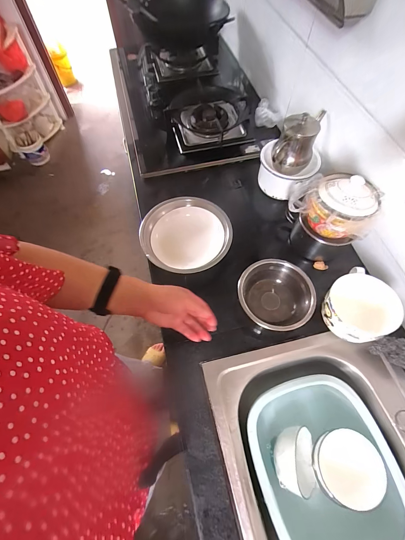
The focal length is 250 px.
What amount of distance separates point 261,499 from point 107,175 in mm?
1951

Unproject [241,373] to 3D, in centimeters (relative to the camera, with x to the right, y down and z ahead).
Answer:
(7.5, 20.5, 49.7)

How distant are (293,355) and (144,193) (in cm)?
58.3

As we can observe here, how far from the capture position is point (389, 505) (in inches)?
17.71

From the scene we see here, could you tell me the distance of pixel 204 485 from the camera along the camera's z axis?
0.417m

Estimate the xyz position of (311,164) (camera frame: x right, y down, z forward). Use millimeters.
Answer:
(275, -267, 654)

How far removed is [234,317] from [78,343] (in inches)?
14.50

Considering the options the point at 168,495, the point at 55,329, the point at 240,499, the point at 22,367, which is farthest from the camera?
the point at 168,495

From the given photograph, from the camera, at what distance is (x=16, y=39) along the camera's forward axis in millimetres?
1629

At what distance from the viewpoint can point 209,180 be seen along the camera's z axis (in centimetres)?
75.2

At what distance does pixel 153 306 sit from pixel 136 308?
0.089 feet

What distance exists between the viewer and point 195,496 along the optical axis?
41.1cm

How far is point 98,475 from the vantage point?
0.672 feet

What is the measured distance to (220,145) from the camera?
78.4 centimetres

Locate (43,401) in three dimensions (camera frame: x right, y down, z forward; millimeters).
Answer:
(-117, 97, 182)

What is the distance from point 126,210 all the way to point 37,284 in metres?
1.286

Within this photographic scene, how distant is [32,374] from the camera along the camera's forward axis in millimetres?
183

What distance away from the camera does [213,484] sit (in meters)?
0.419

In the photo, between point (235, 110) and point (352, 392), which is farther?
point (235, 110)

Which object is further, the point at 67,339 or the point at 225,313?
the point at 225,313

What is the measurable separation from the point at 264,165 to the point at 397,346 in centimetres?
49.4

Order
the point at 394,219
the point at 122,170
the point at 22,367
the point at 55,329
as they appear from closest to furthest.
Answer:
the point at 22,367, the point at 55,329, the point at 394,219, the point at 122,170

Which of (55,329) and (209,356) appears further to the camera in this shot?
(209,356)
